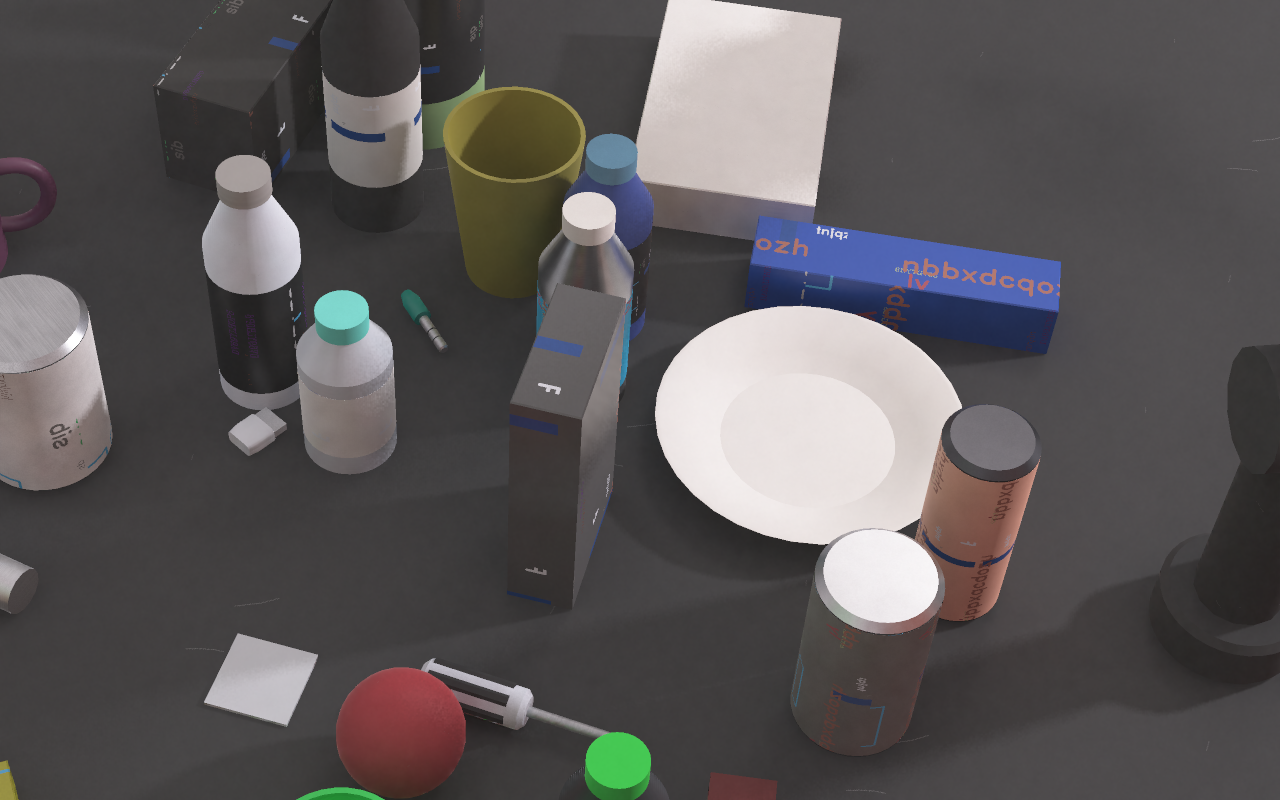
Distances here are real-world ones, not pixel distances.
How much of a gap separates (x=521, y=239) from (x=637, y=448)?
148 mm

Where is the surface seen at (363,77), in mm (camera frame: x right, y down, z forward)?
(-166, -194, 1298)

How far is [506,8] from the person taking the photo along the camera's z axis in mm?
1552

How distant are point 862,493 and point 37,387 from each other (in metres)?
0.472

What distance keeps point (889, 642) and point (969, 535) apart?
109mm

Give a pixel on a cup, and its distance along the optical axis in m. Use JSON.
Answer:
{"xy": [510, 207], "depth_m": 1.290}

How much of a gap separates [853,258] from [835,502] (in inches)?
6.73

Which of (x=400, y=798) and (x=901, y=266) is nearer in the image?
(x=400, y=798)

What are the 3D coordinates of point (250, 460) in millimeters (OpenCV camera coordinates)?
(-228, 35, 1267)

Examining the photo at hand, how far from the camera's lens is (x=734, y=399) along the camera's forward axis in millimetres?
1313

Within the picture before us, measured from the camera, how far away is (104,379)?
130.2 cm

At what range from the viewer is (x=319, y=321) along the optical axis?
1.191 metres

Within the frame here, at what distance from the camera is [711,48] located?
147.5cm

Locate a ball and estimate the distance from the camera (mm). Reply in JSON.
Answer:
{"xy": [400, 732], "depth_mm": 1079}

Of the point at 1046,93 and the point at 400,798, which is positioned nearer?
the point at 400,798

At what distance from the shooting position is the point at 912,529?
49.61 inches

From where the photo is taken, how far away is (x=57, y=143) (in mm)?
1435

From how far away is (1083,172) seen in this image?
4.826 ft
